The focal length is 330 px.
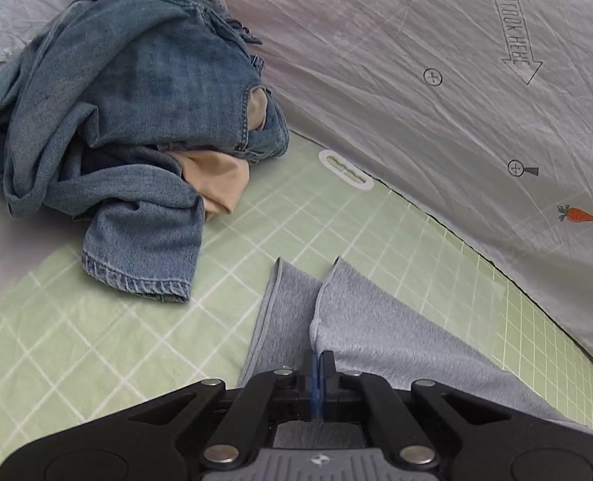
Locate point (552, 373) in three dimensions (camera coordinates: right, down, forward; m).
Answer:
(0.425, 0.209, 0.393)

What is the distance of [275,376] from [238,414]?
2.9 cm

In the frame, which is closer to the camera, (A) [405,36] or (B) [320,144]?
(A) [405,36]

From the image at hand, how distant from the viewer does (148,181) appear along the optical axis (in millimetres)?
263

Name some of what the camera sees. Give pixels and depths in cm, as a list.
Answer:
- beige garment (217, 178): 33.8 cm
- green checked sheet (75, 334): 21.4 cm
- white carrot-print sheet (497, 89): 39.3 cm

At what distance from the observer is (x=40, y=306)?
213 millimetres

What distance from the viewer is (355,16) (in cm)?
42.1

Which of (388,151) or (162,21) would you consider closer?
(162,21)

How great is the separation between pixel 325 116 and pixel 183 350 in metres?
0.417

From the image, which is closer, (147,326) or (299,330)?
(147,326)

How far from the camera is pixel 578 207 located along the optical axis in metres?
0.398

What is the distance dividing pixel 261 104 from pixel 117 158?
17.6cm

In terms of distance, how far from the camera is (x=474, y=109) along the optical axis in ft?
1.388

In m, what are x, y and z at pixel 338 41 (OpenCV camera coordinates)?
(0.060, -0.315, 0.450)

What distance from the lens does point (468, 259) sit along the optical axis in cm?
48.9

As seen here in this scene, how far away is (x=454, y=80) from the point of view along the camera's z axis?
0.417m

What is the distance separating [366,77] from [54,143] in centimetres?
43.1

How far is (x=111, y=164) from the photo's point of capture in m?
0.268
